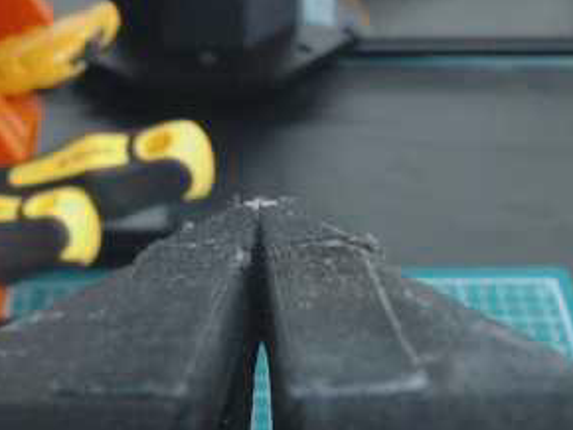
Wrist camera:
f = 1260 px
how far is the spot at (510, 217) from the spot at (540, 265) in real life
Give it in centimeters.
3.9 cm
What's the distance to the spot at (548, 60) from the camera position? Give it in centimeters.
79.6 cm
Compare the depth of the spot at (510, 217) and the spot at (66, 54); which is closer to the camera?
the spot at (66, 54)
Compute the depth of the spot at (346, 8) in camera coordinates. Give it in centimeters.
79.0 cm
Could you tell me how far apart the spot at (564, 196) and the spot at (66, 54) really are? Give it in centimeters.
32.8 cm
